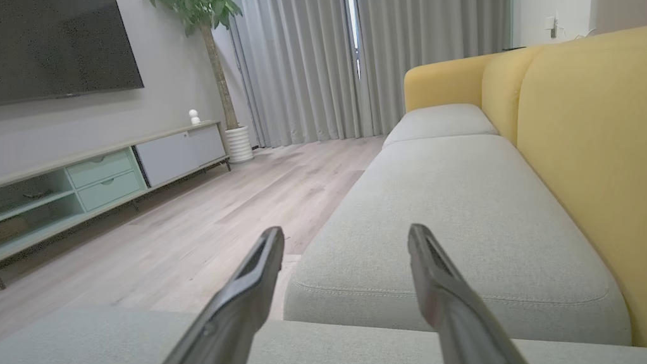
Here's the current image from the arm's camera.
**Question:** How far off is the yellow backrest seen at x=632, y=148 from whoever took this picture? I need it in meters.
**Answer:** I'd say 0.439 m.

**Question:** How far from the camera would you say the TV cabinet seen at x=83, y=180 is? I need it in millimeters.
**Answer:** I'd estimate 1922 mm.

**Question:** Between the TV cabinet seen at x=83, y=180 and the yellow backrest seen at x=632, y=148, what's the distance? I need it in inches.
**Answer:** Somewhere around 95.2 in.

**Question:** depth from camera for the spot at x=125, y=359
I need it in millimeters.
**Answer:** That's 394 mm.

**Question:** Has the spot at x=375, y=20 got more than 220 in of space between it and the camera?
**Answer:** No

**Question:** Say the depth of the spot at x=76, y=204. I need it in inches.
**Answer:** It's about 74.9 in away.

